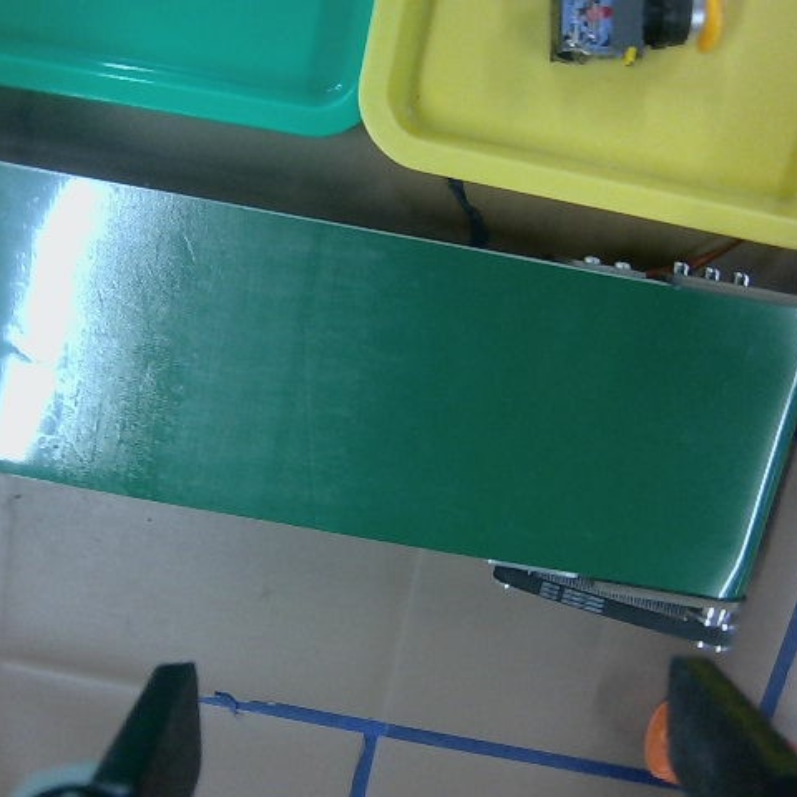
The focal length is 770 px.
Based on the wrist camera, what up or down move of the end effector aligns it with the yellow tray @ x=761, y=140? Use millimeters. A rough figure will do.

up 172

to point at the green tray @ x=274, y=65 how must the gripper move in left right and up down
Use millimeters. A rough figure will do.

left 64 / up 210

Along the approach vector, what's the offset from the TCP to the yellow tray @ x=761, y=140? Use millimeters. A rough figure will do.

261

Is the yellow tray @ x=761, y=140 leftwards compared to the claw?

nope

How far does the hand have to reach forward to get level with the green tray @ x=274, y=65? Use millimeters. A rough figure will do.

263

